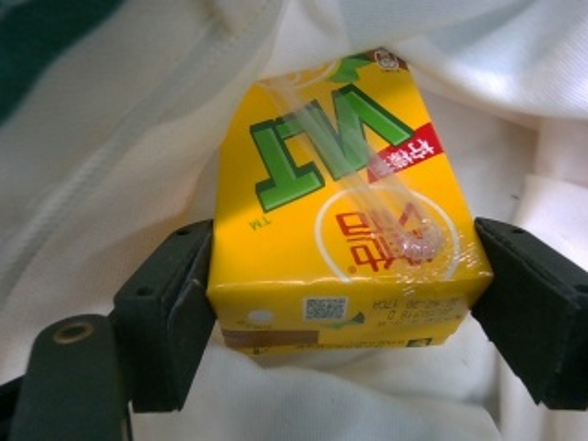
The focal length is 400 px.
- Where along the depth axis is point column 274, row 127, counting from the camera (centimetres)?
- 10.2 cm
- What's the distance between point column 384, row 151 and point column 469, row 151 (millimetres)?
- 107 mm
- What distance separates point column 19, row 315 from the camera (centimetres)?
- 8.0 cm
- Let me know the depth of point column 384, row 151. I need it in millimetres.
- 98 mm
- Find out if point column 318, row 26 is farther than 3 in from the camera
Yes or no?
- Yes
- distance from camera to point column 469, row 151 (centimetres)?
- 18.4 cm
